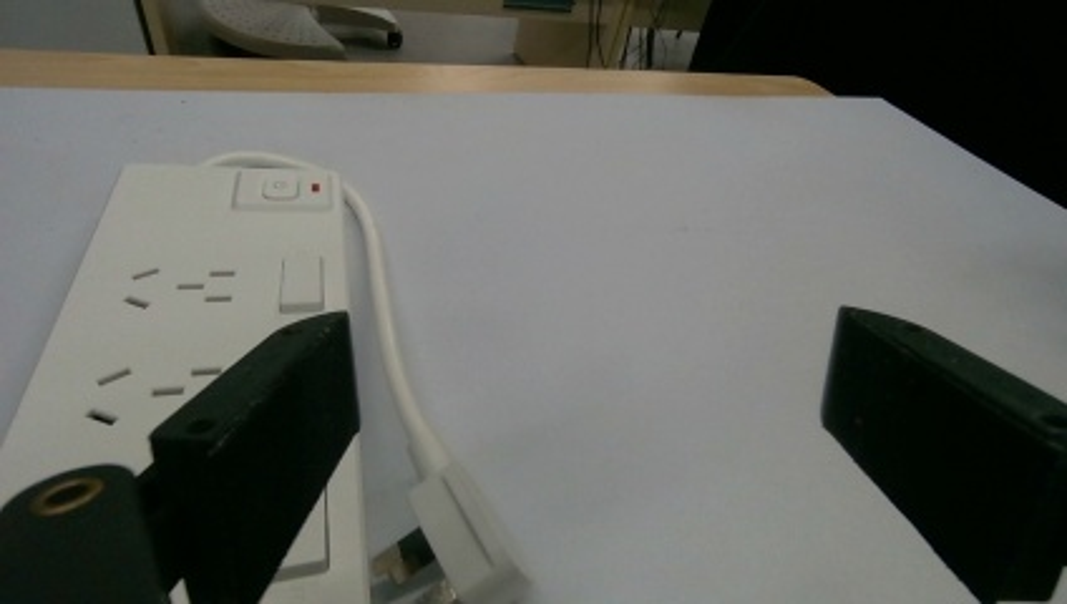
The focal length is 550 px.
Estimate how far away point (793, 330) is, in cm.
28.4
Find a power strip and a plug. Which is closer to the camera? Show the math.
Power strip: pixel (212, 262), depth ~ 19.6 cm
Plug: pixel (461, 539), depth ~ 13.7 cm
Compare the depths: 13.7 < 19.6
Answer: plug
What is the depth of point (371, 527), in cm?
16.9
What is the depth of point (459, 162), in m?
0.33
